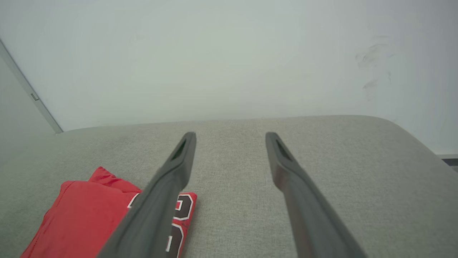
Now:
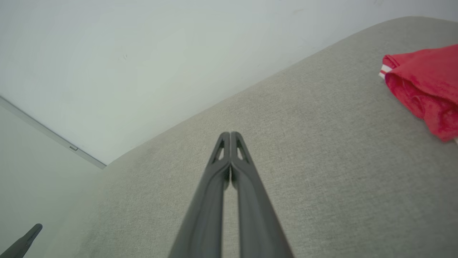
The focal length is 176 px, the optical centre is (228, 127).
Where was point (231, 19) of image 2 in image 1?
[251, 54]
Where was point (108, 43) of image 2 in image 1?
[128, 18]
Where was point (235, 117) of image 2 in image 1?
[223, 145]
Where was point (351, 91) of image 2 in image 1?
[330, 168]
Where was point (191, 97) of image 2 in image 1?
[184, 102]
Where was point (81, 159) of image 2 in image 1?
[37, 111]
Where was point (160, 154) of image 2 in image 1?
[133, 148]
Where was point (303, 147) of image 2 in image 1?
[279, 203]
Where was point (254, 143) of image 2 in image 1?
[235, 179]
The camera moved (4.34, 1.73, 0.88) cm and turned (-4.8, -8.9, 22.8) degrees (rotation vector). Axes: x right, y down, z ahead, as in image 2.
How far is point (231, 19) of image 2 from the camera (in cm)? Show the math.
Same point in image 1: (251, 54)
Lens distortion: small
Without the rotation = (251, 54) rotated by (4.8, 8.9, -22.8) degrees = (245, 26)
Parallax in x = 245 - 231 = 14 px
Pixels from centre = 245 - 228 = 17 px
Depth = (focal length * move right - pixels from centre * move ahead) / parallax = (176 * 4.34 - 17 * 0.88) / 14 = (763.84 - 14.96) / 14 = 748.88 / 14 = 53.5 cm
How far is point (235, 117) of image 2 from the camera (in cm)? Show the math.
Same point in image 1: (223, 145)
Lens distortion: small
Without the rotation = (223, 145) rotated by (4.8, 8.9, -22.8) degrees = (254, 126)
Parallax in x = 254 - 235 = 19 px
Pixels from centre = 254 - 228 = 26 px
Depth = (focal length * move right - pixels from centre * move ahead) / parallax = (176 * 4.34 - 26 * 0.88) / 19 = (763.84 - 22.88) / 19 = 740.96 / 19 = 39.0 cm
